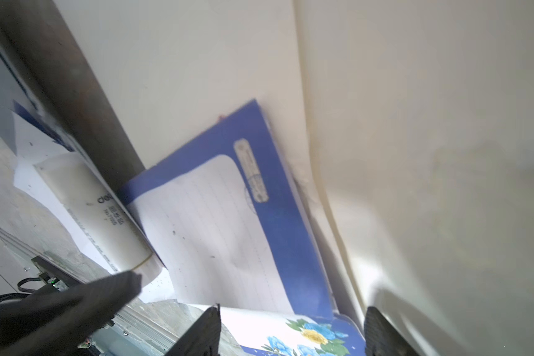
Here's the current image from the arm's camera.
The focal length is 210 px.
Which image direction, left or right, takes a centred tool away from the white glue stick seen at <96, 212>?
right
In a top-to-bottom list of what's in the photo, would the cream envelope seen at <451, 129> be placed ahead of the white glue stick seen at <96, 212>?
yes
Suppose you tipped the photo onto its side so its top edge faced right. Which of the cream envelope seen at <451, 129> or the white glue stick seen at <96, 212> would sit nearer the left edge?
the white glue stick
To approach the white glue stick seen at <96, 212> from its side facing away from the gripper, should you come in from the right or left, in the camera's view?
left
